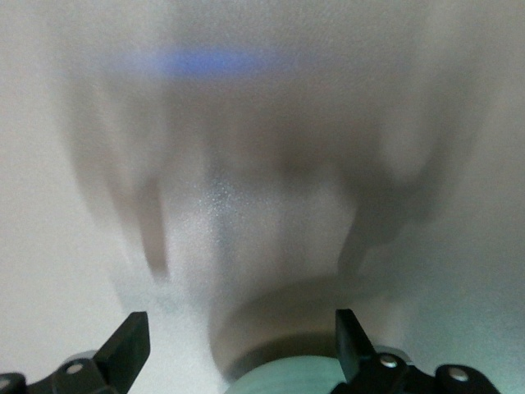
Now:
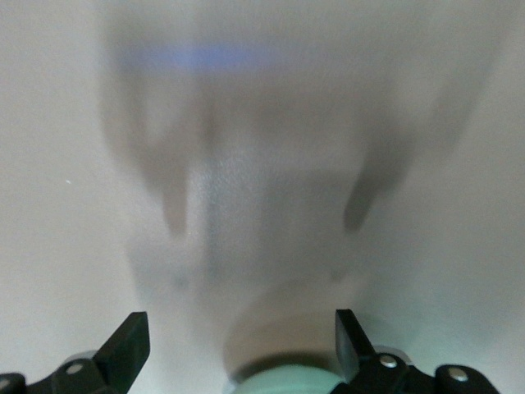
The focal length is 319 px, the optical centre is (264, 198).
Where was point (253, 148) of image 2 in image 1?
[195, 27]
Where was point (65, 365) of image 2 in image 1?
on the gripper
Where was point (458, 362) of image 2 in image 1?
[518, 343]
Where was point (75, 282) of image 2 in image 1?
[8, 257]
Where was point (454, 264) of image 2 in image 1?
[502, 197]
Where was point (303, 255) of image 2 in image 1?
[290, 197]
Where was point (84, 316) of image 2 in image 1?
[32, 303]
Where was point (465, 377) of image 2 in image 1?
on the gripper
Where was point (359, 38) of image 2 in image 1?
out of view
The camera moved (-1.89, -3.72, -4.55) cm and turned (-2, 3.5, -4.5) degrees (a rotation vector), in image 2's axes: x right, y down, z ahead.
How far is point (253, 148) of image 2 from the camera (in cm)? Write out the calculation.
Match in image 1: (195, 27)
Lens distortion: small
Without the rotation = (195, 27) rotated by (2, -3.5, 4.5) degrees = (187, 4)
Shift in y = 4 − 148 = -144 px
Pixels from centre = 4 − 198 = -194 px
Depth = (focal length × move down − pixels from centre × move ahead) / shift = (319 × (-3.72) − (-194) × (-4.55)) / (-144) = (-1186.68 − 882.7) / (-144) = -2069.38 / (-144) = 14.4 cm
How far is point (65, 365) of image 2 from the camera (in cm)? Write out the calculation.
Match in image 1: it moves with the camera, so can't triangulate
Estimated depth ≈ 10.3 cm
